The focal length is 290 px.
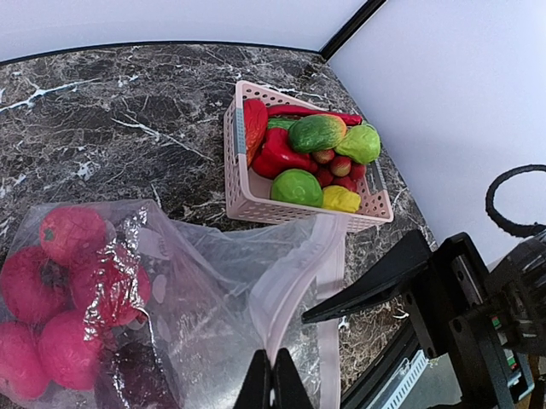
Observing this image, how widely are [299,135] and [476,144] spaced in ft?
1.757

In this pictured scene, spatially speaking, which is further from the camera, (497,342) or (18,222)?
(18,222)

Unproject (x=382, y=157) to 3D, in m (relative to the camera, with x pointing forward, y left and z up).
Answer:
(0.721, -0.307, 0.127)

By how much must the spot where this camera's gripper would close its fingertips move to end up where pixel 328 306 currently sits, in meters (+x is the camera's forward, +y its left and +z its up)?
(0.054, -0.031, 0.001)

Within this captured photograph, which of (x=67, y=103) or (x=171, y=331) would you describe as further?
(x=67, y=103)

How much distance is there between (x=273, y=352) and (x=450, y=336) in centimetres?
12.7

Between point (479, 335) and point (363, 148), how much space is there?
39.9cm

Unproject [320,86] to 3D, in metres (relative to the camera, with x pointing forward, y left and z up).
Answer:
(0.706, -0.142, 0.308)

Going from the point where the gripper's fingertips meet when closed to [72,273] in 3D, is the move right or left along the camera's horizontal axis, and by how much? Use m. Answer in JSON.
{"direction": "left", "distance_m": 0.177}

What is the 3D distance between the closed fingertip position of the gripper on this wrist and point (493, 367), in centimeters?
10.9

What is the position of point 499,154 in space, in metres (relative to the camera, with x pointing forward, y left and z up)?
(0.565, -0.588, 0.128)

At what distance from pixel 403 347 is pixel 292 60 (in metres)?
0.719

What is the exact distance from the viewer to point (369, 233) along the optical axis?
1.843 ft

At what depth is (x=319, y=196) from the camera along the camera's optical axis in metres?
0.423

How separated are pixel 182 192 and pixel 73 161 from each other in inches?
6.26

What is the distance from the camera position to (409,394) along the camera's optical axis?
17.50 inches

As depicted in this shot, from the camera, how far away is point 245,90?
1.438 ft

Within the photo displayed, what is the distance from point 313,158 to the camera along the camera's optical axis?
0.485 meters

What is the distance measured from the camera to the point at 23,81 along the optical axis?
0.315 metres

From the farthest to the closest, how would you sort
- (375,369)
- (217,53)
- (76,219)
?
(217,53), (375,369), (76,219)

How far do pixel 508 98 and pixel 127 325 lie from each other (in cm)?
85.5

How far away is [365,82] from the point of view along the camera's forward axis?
0.798 m

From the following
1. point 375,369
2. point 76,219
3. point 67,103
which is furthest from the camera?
point 375,369

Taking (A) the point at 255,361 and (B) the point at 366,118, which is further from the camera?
(B) the point at 366,118

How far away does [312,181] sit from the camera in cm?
42.4

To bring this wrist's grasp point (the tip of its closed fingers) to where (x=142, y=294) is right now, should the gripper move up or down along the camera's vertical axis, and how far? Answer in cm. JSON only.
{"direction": "down", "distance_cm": 2.9}

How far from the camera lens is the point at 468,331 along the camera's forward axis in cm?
10.9
